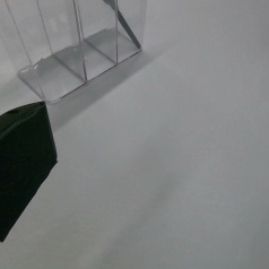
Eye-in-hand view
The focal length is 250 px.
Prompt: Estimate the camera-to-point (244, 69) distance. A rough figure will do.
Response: 28 centimetres.

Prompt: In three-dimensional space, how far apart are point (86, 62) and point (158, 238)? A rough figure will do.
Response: 17 centimetres.

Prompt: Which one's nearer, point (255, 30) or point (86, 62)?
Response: Point (86, 62).

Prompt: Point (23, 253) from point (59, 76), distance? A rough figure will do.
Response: 14 centimetres.

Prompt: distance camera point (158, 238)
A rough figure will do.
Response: 18 centimetres.

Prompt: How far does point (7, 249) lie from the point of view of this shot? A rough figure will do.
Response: 17 centimetres.

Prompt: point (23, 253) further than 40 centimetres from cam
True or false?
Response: False.

